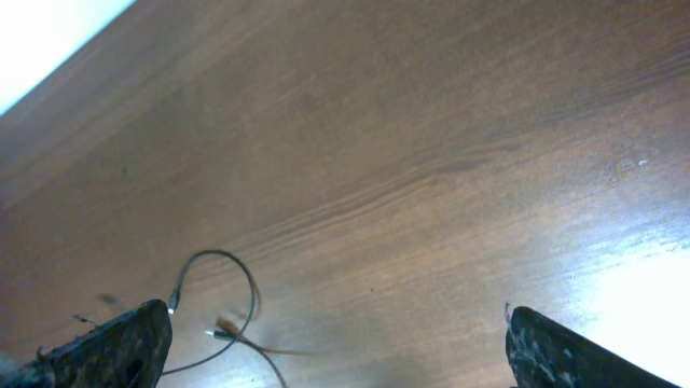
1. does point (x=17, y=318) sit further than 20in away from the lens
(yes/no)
yes
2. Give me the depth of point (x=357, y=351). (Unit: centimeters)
About 45.4cm.
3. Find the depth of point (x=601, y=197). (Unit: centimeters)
35.6cm, roughly.
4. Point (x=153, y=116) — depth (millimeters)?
It's roughly 523mm from the lens.
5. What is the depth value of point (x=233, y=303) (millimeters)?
It's 507mm away.
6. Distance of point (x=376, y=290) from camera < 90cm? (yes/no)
yes
